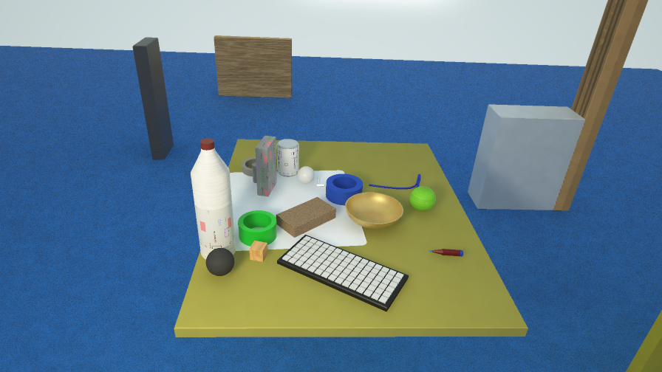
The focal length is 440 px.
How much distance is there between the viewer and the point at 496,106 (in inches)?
97.01

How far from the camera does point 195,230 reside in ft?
7.60

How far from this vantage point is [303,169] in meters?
1.44

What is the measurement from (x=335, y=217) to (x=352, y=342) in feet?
2.25

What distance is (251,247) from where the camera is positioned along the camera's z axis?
111.1 centimetres

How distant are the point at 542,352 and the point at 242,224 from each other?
1324 mm

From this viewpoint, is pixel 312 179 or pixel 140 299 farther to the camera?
pixel 140 299

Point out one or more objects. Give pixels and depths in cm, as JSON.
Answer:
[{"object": "marker", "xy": [448, 252], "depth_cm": 116.6}, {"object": "bottle", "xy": [213, 200], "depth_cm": 102.3}, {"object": "ball", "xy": [220, 261], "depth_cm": 103.0}]

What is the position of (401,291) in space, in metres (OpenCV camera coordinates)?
(0.167, 0.250, 1.052)

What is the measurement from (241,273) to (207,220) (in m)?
0.15

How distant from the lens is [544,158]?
2465 millimetres

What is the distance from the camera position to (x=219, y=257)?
1.03 m

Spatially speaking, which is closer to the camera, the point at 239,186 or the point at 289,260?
the point at 289,260

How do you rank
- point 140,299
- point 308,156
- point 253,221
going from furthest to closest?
point 140,299 → point 308,156 → point 253,221

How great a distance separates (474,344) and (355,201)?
87.1 cm

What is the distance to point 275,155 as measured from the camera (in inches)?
55.28

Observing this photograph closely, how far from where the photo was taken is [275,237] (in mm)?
1198

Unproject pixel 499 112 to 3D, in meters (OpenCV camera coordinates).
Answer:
(0.904, -0.395, 2.383)
